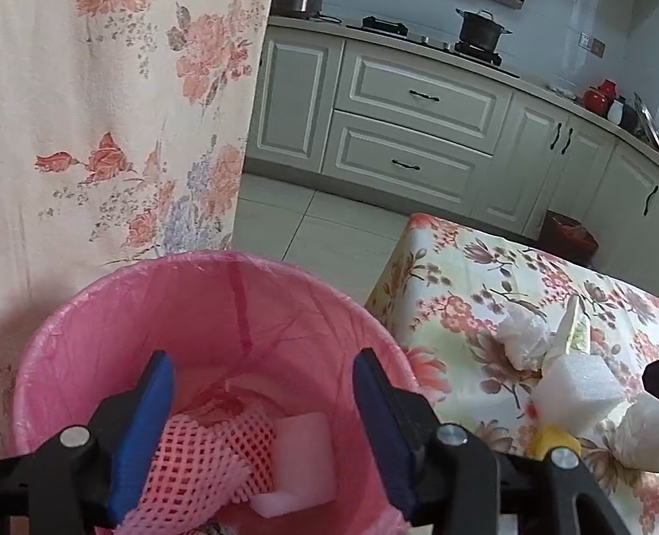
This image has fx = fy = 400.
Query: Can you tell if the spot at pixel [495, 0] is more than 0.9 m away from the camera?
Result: yes
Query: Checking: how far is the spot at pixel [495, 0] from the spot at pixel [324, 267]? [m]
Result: ~1.67 m
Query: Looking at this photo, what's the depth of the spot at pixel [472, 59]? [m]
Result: ~1.50 m
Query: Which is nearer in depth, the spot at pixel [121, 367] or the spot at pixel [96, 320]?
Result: the spot at pixel [96, 320]
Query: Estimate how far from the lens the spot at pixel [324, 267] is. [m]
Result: ~1.46 m
